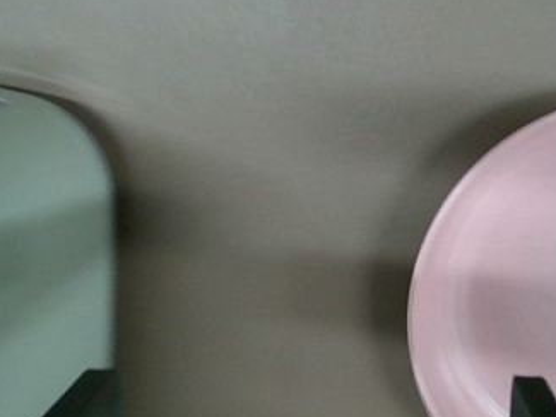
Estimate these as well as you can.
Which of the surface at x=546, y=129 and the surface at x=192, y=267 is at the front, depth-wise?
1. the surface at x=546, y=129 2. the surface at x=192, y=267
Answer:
1. the surface at x=546, y=129
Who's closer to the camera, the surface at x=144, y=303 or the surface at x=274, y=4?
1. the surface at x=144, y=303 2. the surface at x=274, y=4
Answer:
2. the surface at x=274, y=4
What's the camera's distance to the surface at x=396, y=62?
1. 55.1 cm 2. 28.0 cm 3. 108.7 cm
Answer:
2. 28.0 cm
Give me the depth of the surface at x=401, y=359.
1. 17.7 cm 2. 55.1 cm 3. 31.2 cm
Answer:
3. 31.2 cm
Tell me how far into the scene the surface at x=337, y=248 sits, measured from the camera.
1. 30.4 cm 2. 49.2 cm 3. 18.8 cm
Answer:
1. 30.4 cm
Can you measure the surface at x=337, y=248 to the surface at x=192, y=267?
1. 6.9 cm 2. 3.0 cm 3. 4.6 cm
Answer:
1. 6.9 cm
